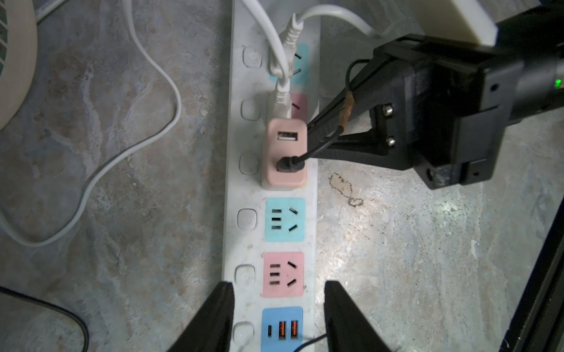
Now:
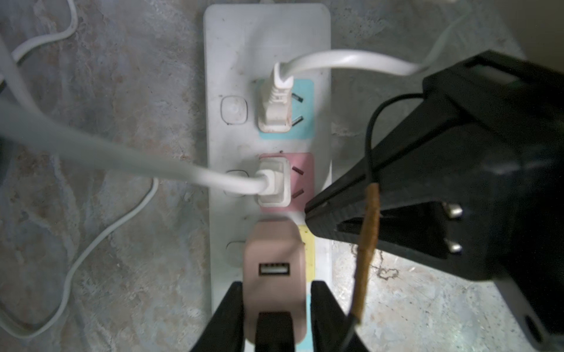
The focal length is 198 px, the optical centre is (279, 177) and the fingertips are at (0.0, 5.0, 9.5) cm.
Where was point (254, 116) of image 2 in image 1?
[266, 63]
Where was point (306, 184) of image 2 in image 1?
[301, 115]
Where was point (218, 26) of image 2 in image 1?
out of view
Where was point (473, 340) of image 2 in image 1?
[414, 255]
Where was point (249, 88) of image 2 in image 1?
[263, 44]
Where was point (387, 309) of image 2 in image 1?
[355, 230]
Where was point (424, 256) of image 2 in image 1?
[376, 156]
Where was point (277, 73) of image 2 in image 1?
[294, 18]
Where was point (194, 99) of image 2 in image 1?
[214, 54]
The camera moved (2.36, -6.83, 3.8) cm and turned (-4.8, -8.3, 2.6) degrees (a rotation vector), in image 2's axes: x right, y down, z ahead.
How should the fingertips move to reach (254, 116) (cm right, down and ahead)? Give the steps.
In image 1: (266, 63)
Lens distortion: small, but non-square pixels can throw off triangulation
Depth ≈ 12.1 cm
Right of the camera ≈ -1.5 cm
Down from the camera ≈ -3.5 cm
Offset = (right, down, depth) - fingertips = (-1.5, -3.5, 12.1) - (0.0, 5.0, 9.5) = (-1.5, -8.5, 2.6) cm
If I closed now, would that point be between the fingertips? no
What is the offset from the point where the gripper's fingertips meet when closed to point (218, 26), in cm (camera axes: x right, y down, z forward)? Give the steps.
In image 1: out of view, so can't triangulate
Depth ≈ 12.0 cm
Right of the camera ≈ -3.7 cm
Down from the camera ≈ -8.6 cm
Offset = (right, down, depth) - fingertips = (-3.7, -8.6, 12.0) - (0.0, 5.0, 9.5) = (-3.7, -13.6, 2.5) cm
If I closed now, would that point be between the fingertips? no
